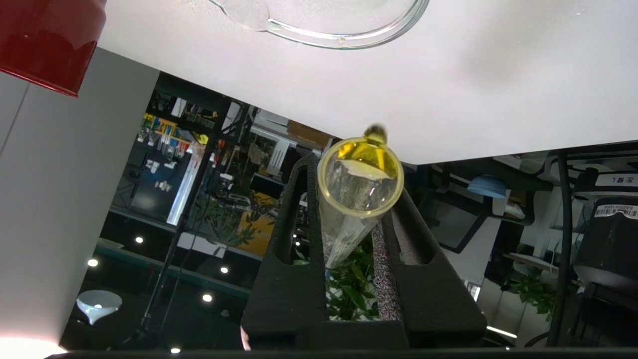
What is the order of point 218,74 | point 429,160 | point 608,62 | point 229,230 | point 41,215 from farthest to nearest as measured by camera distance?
point 229,230 → point 41,215 → point 429,160 → point 218,74 → point 608,62

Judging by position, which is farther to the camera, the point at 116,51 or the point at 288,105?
the point at 116,51

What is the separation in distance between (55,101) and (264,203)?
2332 mm

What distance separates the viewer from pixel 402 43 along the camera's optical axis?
180 millimetres

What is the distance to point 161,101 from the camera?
241.1 centimetres

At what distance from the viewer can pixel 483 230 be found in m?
2.48

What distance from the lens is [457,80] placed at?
0.650 feet

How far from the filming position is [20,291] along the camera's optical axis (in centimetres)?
64.2

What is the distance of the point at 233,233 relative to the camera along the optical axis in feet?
12.64

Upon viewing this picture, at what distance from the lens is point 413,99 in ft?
0.83

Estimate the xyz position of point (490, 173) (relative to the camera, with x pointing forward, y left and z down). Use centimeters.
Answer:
(182.9, -99.7, -1.9)

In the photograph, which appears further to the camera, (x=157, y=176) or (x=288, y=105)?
(x=157, y=176)

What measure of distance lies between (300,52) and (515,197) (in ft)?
7.33

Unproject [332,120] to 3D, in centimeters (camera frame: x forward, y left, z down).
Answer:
(41.7, -2.1, -7.3)

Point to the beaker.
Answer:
(324, 31)

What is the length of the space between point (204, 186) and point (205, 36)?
2.40 m

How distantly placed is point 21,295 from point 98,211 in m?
0.24

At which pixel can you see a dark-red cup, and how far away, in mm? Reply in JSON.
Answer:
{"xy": [50, 40], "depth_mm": 198}

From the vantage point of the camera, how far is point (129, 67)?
2.463 feet
